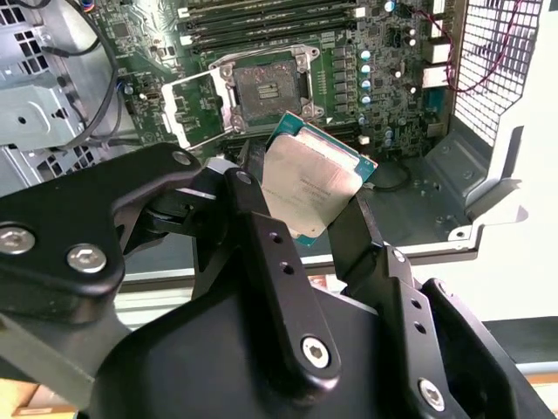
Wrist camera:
How far off is the cpu located at (x=314, y=186) from whoever took this picture? Give it in cm. Answer in a sentence.
Along the camera's viewing axis, the cpu located at (x=314, y=186) is 14.5 centimetres out.
Compare the depth of the surface at (x=244, y=174) and the surface at (x=234, y=127). Which is farther? Answer in a sentence.
Of the surface at (x=244, y=174) and the surface at (x=234, y=127), the more distant from the viewpoint is the surface at (x=234, y=127).
Is the camera closer to the surface at (x=515, y=240) than to the surface at (x=98, y=263)?
No.
The cpu located at (x=314, y=186) and the surface at (x=85, y=245): distance? Give it in cm. Answer in a sentence.
The vector from the cpu located at (x=314, y=186) to the surface at (x=85, y=245) has a length of 9.7 centimetres.
need distance the surface at (x=234, y=127) to the surface at (x=98, y=263)
Give it in cm. Answer in a sentence.
The direct distance between the surface at (x=234, y=127) and the surface at (x=98, y=263) works out to 30.2 centimetres.
I want to know how far the surface at (x=92, y=311) is from the camera. Give it in cm. Answer in a sentence.
The photo places the surface at (x=92, y=311) at a depth of 6.1 centimetres.
The surface at (x=167, y=166) is how far from the camera? Give it in cm. Answer in a sentence.
The depth of the surface at (x=167, y=166) is 9.7 centimetres.
